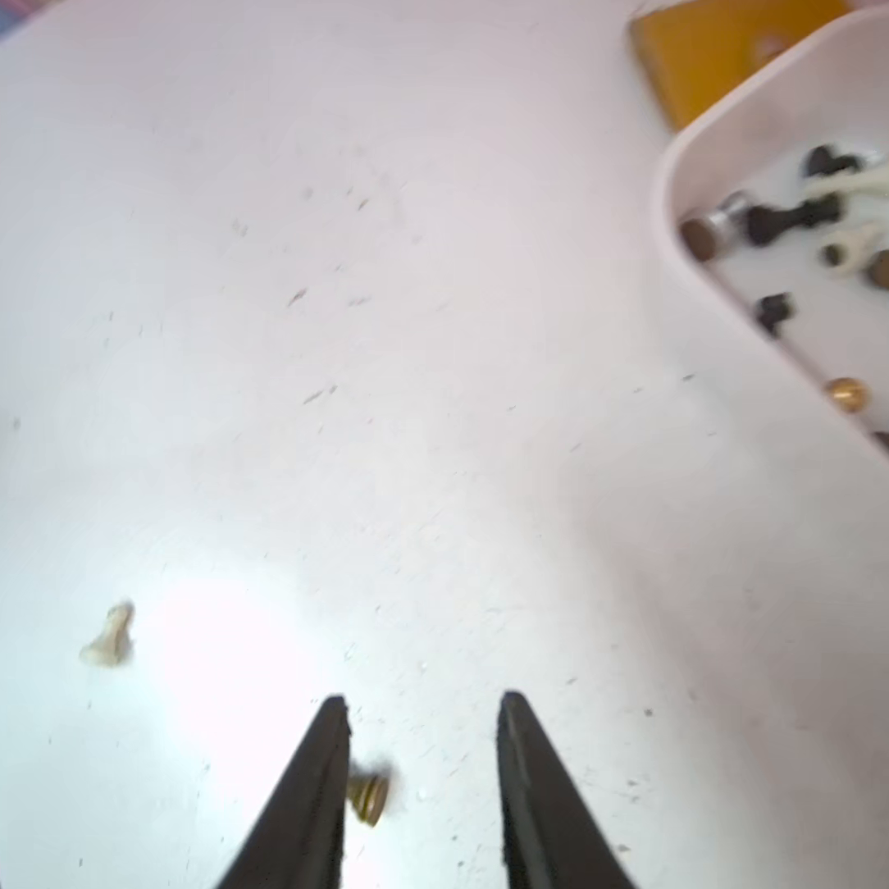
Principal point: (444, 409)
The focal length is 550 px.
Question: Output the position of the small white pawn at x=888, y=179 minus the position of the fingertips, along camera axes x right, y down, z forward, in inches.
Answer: (8.8, -6.1, 6.7)

